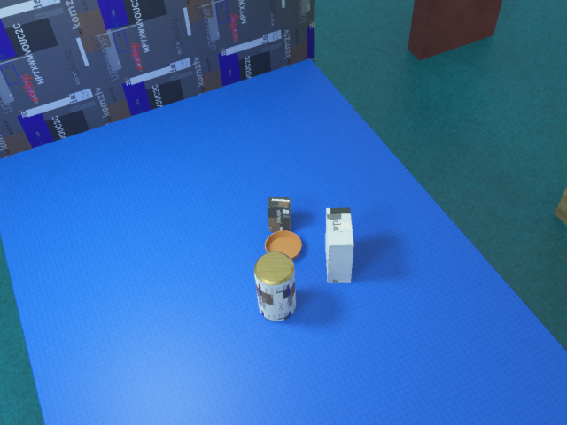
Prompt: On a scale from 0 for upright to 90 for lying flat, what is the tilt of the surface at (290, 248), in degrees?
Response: 90°

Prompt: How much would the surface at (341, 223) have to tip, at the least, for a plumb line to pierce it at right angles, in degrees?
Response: 0°

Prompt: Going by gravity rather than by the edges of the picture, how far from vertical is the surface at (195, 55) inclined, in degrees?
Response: 0°

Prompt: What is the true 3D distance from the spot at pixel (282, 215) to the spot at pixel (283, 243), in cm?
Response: 6 cm

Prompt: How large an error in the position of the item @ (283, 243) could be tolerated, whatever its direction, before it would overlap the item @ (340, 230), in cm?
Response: 5 cm

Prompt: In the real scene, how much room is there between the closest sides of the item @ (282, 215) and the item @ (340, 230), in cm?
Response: 8 cm

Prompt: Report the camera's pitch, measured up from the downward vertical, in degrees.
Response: 40°

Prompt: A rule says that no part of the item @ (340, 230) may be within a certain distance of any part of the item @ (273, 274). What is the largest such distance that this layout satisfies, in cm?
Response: 7 cm

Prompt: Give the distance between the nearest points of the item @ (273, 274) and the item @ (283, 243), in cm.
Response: 6 cm

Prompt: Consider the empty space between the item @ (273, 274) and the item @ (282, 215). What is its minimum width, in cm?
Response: 13 cm

